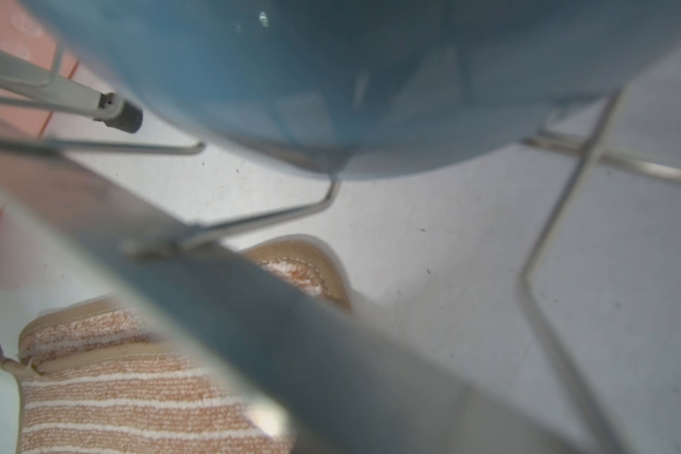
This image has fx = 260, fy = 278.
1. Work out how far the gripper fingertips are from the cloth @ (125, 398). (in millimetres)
122
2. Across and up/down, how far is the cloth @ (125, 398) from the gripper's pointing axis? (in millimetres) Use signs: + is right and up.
(-113, -42)
